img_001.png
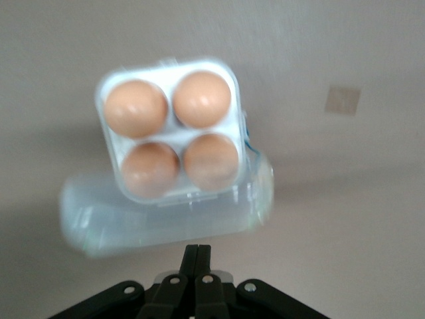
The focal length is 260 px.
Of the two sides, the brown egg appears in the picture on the left.
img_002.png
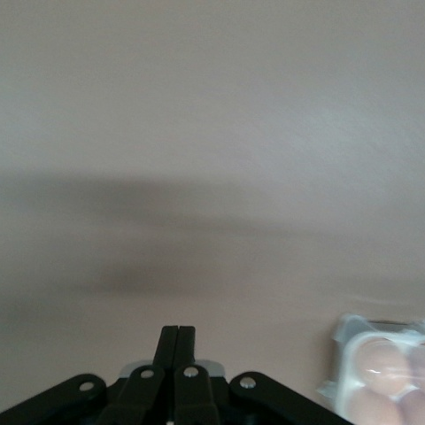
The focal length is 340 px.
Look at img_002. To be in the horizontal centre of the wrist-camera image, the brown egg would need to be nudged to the left.
